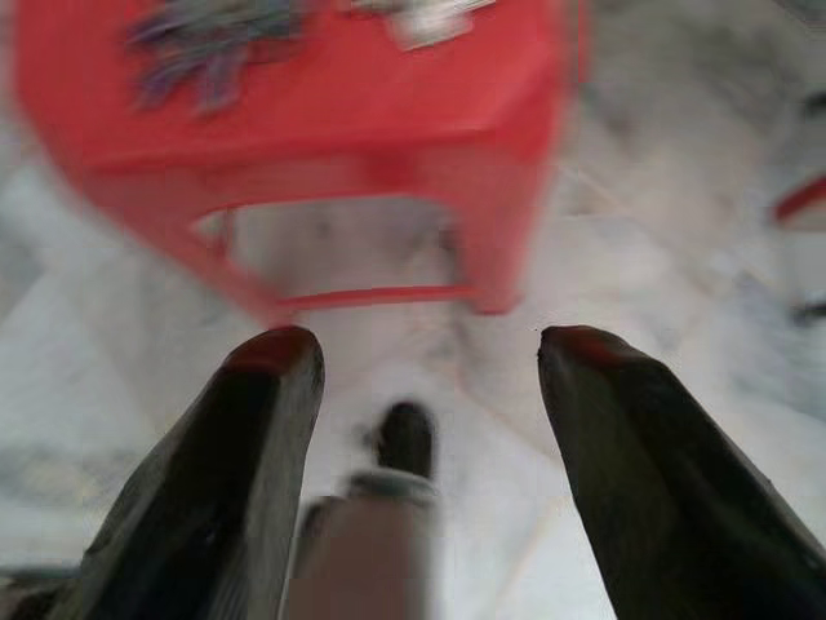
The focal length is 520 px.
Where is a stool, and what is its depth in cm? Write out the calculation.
Position in the image: (452, 123)
Edge pixels: (56, 162), (546, 162)
Size in the image = 546 - 56 = 490 px
Physical size ≈ 22.8 cm
Distance = focal length · physical size / size in the image = 520 · 22.8 / 490 = 24.2 cm
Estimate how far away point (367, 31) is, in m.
0.227
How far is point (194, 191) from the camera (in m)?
0.234
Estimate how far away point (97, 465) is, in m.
0.673
